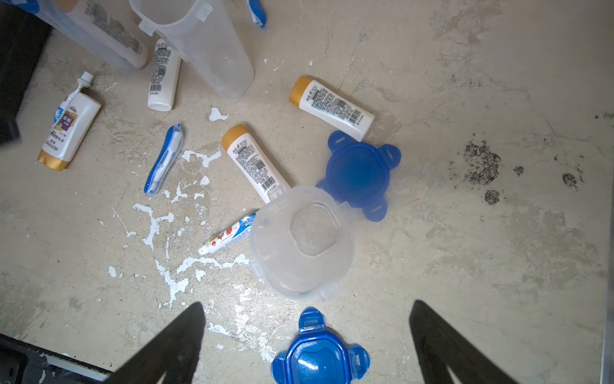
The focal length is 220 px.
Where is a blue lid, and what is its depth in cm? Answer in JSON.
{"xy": [359, 167], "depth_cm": 29.9}
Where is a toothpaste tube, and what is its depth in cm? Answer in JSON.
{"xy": [240, 231], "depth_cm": 29.9}
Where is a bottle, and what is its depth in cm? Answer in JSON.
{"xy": [167, 59], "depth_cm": 32.9}
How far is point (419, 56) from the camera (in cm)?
31.4
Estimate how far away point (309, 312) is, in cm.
29.0
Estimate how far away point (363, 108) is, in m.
0.314
